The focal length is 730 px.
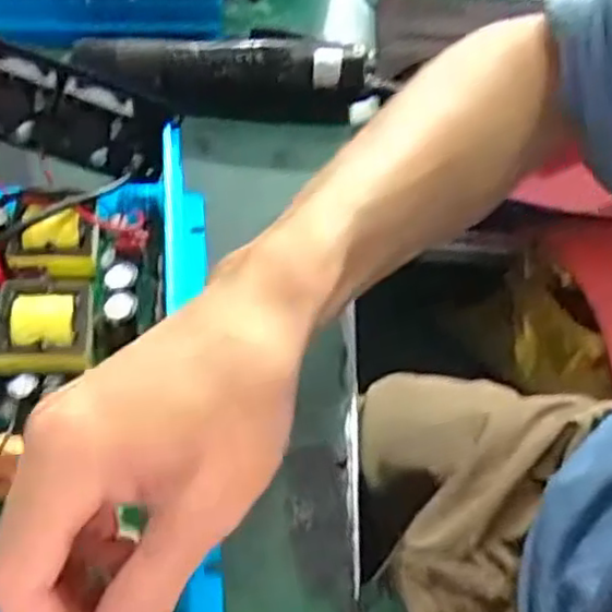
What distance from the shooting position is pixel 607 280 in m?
0.823

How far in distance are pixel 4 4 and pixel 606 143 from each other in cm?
41.0

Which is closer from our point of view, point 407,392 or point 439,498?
point 439,498

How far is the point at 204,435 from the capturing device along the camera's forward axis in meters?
0.211

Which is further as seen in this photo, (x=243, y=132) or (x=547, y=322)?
(x=547, y=322)

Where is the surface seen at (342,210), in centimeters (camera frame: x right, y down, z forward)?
(1.2, -3.4, 27.1)

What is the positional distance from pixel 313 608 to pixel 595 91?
0.263m

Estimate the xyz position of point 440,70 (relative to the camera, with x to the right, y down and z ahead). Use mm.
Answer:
(59, -107, 358)

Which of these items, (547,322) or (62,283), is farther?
(547,322)

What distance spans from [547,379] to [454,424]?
0.720 m

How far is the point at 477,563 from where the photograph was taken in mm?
463

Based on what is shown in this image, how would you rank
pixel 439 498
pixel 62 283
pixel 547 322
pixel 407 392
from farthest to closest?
pixel 547 322
pixel 407 392
pixel 439 498
pixel 62 283

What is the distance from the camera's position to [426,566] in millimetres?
461

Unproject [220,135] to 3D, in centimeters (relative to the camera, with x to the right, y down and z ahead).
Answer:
(-5.9, -11.2, 49.4)

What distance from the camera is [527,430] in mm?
535

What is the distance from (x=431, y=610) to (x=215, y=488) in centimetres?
29.4

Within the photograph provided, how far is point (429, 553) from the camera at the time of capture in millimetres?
463

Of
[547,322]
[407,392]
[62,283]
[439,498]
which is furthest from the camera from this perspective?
[547,322]

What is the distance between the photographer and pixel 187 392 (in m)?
0.210

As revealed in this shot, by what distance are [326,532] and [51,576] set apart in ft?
0.548

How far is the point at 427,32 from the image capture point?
0.656 metres

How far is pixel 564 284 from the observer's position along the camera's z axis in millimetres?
1198

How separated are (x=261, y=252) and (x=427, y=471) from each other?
1.054 ft
